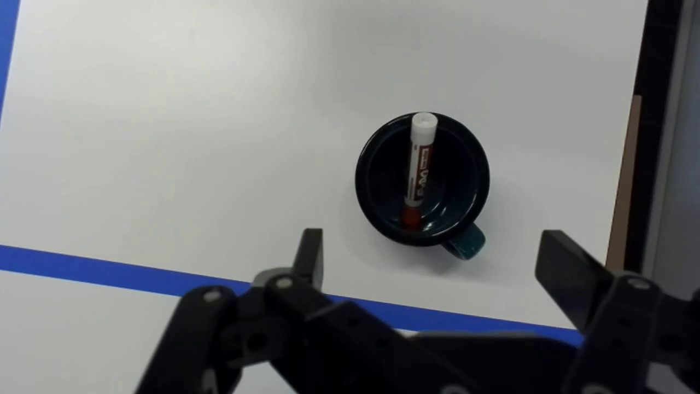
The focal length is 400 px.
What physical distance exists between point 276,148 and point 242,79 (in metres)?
0.074

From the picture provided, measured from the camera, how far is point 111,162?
15.15 inches

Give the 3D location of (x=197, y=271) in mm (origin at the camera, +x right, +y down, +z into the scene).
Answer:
(-150, 71, 391)

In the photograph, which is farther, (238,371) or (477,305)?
(477,305)

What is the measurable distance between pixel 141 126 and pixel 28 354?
246mm

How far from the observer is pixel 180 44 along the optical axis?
0.385 m

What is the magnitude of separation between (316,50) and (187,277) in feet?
0.832

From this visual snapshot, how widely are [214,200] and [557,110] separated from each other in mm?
351

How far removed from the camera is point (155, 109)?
1.264 ft

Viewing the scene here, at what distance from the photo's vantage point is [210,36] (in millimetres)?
386

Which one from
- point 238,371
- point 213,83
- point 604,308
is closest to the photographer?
point 604,308

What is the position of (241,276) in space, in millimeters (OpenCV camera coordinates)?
(-108, 76, 392)

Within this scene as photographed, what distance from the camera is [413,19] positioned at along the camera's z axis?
0.393 m

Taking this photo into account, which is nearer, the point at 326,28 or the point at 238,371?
the point at 238,371

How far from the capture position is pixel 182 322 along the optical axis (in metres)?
0.097

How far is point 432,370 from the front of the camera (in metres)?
0.074

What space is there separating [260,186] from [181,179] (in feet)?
0.248

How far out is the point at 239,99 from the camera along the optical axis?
0.388 meters

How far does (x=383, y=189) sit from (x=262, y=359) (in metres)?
0.272

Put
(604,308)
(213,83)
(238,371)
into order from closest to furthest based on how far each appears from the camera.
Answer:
1. (604,308)
2. (238,371)
3. (213,83)

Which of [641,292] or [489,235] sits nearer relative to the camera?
[641,292]

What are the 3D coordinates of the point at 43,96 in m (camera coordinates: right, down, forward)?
(-0.292, -0.097, 0.381)

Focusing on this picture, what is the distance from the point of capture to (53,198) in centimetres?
38.3
